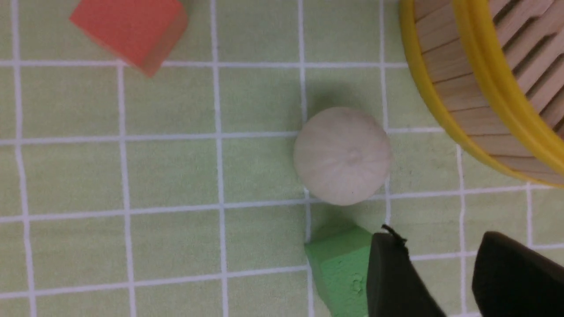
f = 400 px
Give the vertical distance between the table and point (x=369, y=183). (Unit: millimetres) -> Approx. 35 millimetres
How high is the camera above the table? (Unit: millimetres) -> Approx. 217 millimetres
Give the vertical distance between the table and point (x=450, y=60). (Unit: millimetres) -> Approx. 33 millimetres
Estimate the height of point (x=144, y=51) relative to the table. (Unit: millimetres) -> Approx. 36 millimetres
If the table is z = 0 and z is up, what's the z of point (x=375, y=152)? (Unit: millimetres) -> Approx. 33 millimetres
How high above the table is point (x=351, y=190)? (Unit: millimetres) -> Approx. 33 millimetres
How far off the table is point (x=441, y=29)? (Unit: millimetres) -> Approx. 33 millimetres
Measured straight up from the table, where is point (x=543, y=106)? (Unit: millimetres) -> Approx. 19 millimetres
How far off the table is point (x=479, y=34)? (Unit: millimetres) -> Approx. 57 millimetres
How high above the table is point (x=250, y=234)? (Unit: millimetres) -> Approx. 0 millimetres
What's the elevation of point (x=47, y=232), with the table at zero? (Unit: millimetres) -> Approx. 0 millimetres
